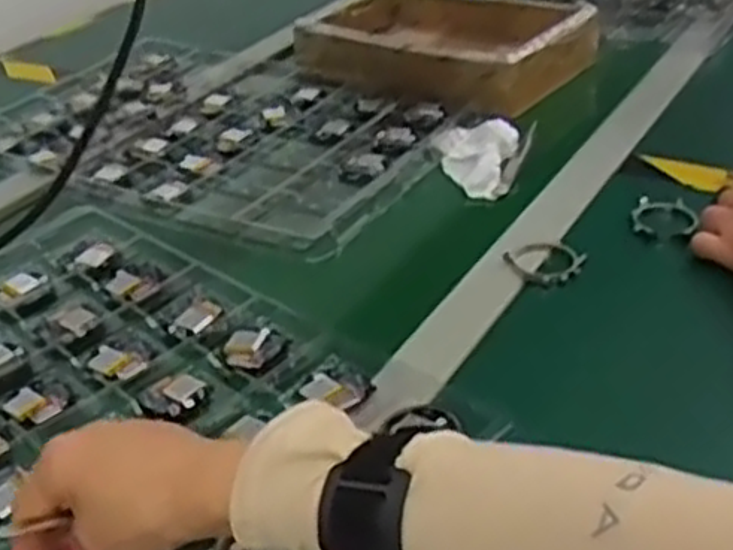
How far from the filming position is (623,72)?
3.446 feet

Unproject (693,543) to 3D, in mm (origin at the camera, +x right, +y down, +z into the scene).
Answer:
(93, 76, 277)

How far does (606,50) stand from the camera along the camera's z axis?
106.1 centimetres

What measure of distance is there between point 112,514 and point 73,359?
242 mm

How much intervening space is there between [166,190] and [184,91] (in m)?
0.215

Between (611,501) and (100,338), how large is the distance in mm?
437

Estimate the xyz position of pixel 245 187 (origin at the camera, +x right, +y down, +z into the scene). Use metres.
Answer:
(-0.102, -0.074, 0.822)

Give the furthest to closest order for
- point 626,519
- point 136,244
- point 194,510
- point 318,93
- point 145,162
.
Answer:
1. point 318,93
2. point 145,162
3. point 136,244
4. point 194,510
5. point 626,519

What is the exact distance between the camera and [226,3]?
1.410 meters

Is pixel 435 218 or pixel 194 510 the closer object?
pixel 194 510

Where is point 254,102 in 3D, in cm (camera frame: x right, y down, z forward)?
(-11.3, -17.4, 98.6)

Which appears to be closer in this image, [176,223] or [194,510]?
[194,510]

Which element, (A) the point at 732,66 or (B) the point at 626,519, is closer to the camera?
(B) the point at 626,519

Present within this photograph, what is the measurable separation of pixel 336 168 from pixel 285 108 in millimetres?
148

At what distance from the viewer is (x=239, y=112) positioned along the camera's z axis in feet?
3.172

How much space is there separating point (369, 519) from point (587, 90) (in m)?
0.806

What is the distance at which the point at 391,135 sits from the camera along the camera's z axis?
89.2 centimetres

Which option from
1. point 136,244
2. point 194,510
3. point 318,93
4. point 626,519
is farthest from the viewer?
point 318,93

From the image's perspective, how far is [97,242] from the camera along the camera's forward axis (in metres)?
0.742

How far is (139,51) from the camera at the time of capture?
1095 millimetres

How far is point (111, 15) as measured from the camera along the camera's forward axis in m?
1.283

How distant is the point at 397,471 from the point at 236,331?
0.304 metres

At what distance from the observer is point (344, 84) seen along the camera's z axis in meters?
1.006
